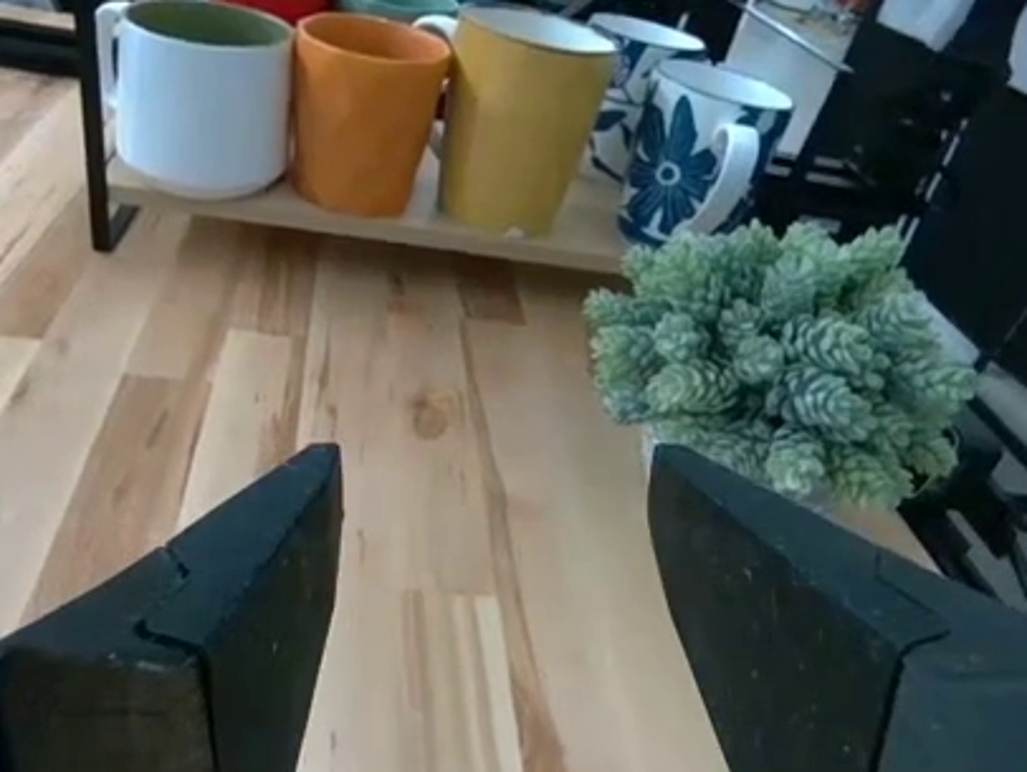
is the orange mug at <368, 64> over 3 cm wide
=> Yes
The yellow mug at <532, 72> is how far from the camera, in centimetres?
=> About 44.1 cm
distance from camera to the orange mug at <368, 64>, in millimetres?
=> About 434 mm
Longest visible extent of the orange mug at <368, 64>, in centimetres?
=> About 12.2 cm
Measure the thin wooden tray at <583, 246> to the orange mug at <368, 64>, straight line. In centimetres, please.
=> About 17.8 cm
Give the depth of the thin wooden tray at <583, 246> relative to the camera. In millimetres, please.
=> About 519 mm
